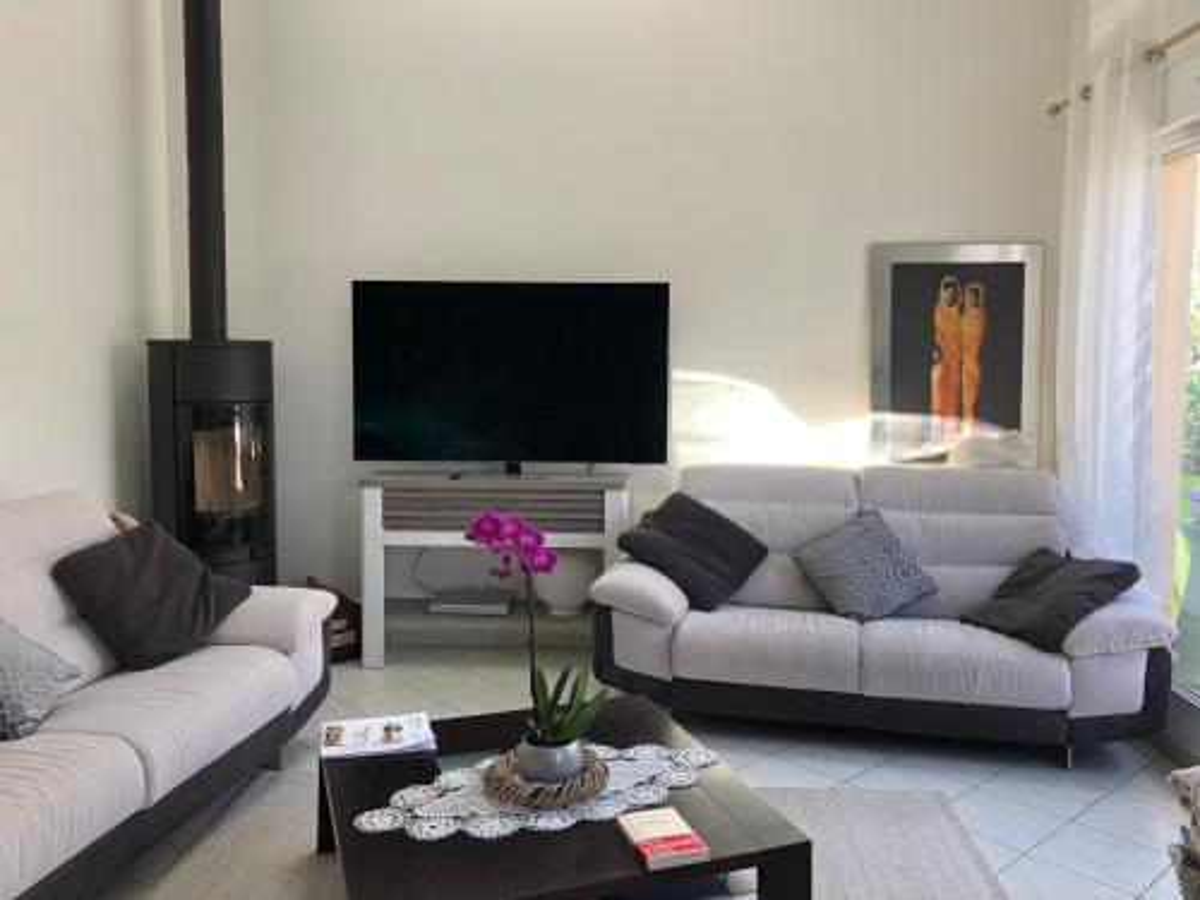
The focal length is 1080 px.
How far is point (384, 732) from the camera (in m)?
2.780
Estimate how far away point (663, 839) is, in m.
2.197
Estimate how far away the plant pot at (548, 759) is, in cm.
238.7
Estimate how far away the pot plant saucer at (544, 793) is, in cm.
236.7
